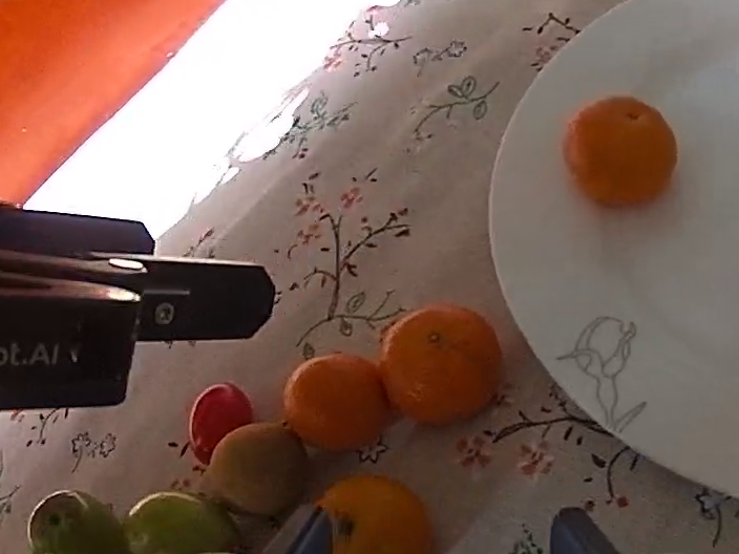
Q1. check: width of the orange @ (617, 145) < 20 millimeters?
A: No
B: Yes
A1. A

Q2. At what distance from the camera does the orange @ (617, 145) appear?
A: 208 millimeters
B: 394 millimeters
A2. A

